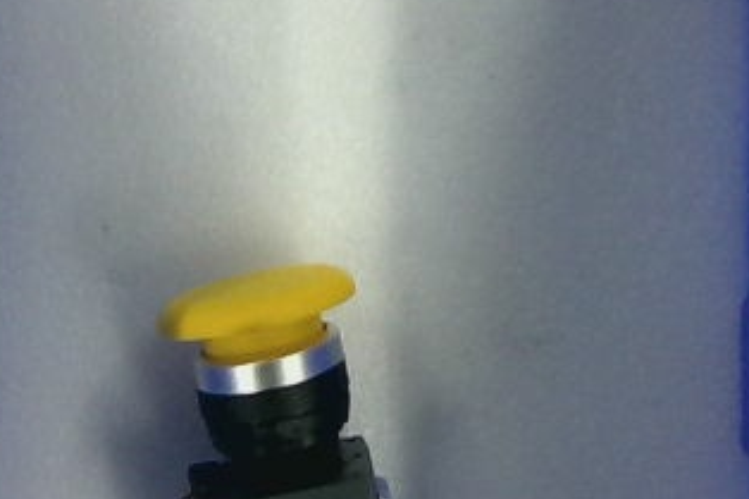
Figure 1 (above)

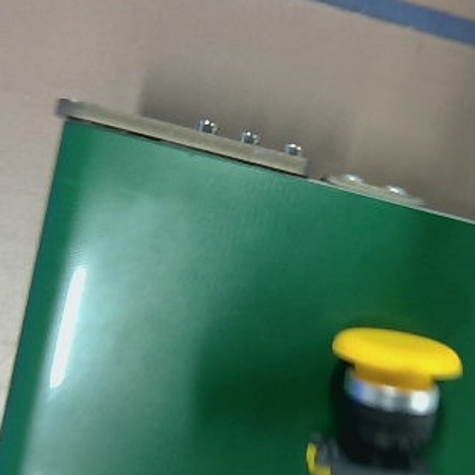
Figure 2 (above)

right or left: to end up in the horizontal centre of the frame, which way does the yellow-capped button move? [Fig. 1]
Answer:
Right.
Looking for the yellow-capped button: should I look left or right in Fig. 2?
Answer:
Right.
